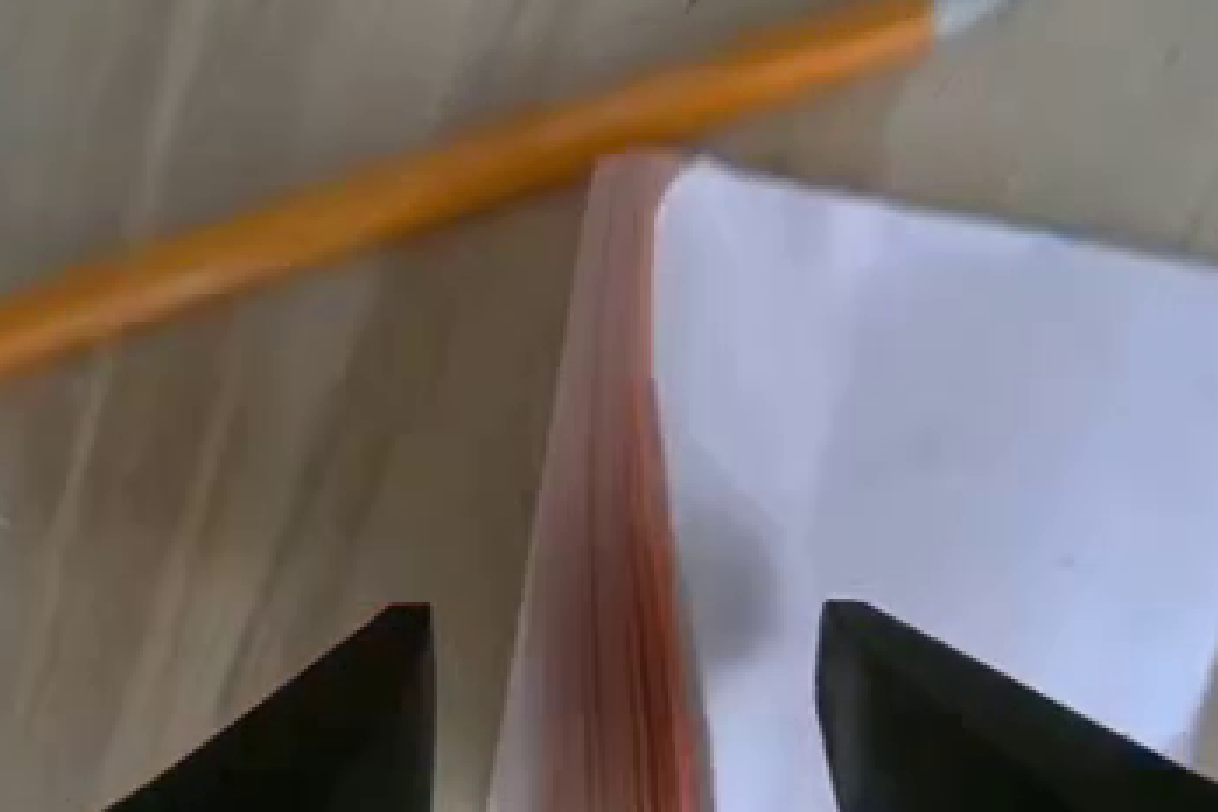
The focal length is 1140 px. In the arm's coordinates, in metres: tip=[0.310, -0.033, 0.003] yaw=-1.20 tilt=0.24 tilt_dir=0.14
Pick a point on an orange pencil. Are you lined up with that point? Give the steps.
Orange pencil: at (169, 260)
Where the gripper would land: (638, 624)
Error right in the image ≈ -0.046 m
Error up in the image ≈ 0.036 m
Image right, in the arm's axes = (cos(yaw), sin(yaw)) = (cos(-1.20), sin(-1.20)) = (0.362, -0.932)
Image up, in the arm's axes = (-sin(yaw), cos(yaw)) = (0.932, 0.362)
Move = error right × image right + error up × image up = -0.046 × (0.362, -0.932) + 0.036 × (0.932, 0.362) = (0.017, 0.056) m
Goal = tip + move = (0.310, -0.033) + (0.017, 0.056) = (0.327, 0.023) m
Distance to move = √(0.017² + 0.056²) = 0.059 m
Lined up (within 0.02 m)? 0.059 ≥ 0.02, so no
